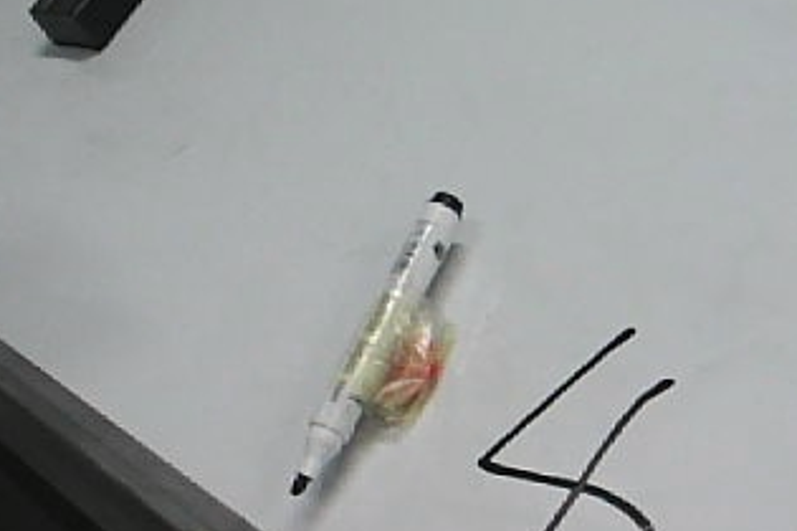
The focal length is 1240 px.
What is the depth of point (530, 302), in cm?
45.2
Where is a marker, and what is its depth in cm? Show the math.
Location: (428, 244)
Edges: (298, 494), (455, 197)
Apparent span = sqrt((455 - 298)^2 + (494 - 197)^2) = 336 px
Physical span ≈ 12.6 cm
Depth = focal length * physical span / apparent span = 1240 * 12.6 / 336 = 46.5 cm
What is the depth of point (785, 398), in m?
0.383
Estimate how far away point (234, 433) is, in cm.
48.4
